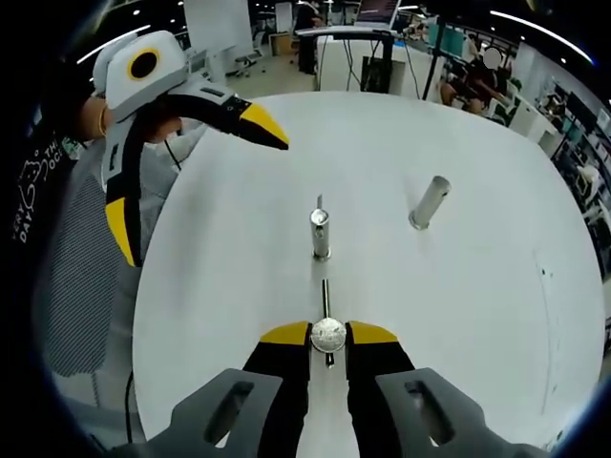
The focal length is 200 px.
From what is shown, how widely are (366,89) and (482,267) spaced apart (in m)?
2.129

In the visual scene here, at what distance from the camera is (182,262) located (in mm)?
194

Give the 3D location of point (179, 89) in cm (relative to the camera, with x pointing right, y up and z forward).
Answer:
(-12.3, 12.8, 11.2)

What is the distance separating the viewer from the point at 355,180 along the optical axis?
244 mm

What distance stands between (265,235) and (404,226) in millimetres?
150

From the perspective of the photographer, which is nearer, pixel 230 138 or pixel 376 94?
pixel 230 138

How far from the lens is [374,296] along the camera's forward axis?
17.4cm

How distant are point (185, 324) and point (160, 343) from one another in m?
0.046

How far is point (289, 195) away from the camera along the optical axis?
0.235 m

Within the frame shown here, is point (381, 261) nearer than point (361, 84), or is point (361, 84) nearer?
point (381, 261)

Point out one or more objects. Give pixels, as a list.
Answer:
- cotter pin (326, 293)
- table (496, 287)

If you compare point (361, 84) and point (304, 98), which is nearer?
point (304, 98)

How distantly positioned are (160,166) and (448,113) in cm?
64.4

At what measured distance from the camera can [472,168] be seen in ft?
0.867

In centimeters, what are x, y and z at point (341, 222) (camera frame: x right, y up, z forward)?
(2.4, 1.1, 21.4)

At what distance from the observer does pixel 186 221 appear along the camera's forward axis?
0.729 feet

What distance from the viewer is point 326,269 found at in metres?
0.188

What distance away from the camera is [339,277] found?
0.184 meters
